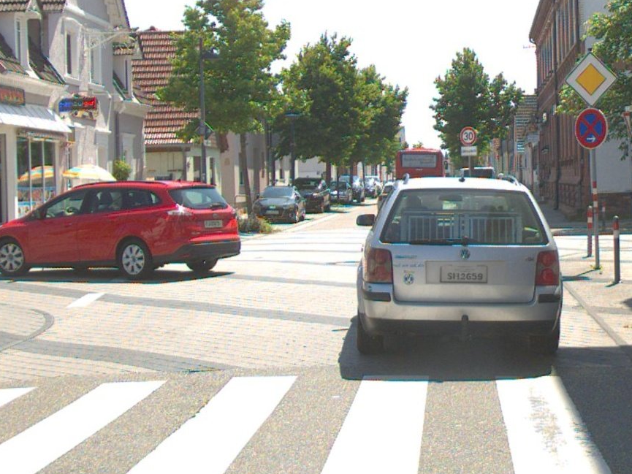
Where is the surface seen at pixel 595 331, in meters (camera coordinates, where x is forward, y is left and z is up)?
(10.98, -2.63, -0.86)

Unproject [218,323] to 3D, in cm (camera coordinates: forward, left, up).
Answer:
(1253, 100, -86)

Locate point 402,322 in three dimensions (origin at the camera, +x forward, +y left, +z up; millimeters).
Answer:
(9018, -657, -622)

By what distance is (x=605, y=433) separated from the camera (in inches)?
269

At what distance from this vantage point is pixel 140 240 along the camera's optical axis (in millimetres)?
18582

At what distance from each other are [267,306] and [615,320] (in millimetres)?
4312

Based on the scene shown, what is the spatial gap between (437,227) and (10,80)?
21.4 m

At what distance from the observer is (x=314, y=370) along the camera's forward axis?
9272 millimetres

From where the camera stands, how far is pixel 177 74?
4137cm

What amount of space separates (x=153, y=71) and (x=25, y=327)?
3693 cm

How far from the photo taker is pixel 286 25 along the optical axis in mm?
41200

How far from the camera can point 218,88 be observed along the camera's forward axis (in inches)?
1616

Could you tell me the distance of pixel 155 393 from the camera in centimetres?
862

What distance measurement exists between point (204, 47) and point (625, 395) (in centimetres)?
3475

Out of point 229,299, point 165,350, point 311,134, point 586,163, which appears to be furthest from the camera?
point 311,134

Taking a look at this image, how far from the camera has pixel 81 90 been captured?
112 ft

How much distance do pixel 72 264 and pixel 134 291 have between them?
3154 mm

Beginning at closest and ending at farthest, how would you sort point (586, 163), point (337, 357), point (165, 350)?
1. point (337, 357)
2. point (165, 350)
3. point (586, 163)

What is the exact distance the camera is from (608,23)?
31.8 metres

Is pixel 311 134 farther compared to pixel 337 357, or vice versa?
pixel 311 134

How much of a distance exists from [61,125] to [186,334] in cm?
2078

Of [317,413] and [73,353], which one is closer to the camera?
[317,413]
